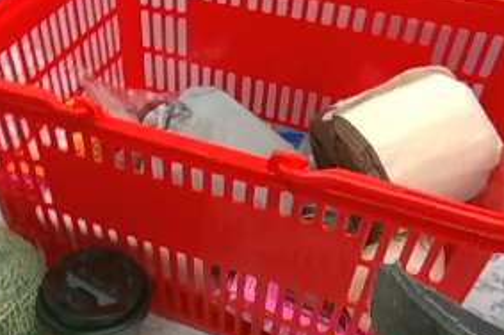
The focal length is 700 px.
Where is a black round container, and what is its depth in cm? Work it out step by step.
Pixel: (95, 296)
Opposite edges: (38, 304), (139, 325)
Size in the image = sqrt((139 - 38)^2 + (325 - 304)^2) = 103 px
True size: about 8.0 cm
Distance from the camera = focal length * true size / size in the image = 700 * 8.0 / 103 = 54.4 cm
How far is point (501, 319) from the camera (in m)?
0.650
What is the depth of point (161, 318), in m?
0.652
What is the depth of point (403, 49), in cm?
67.1
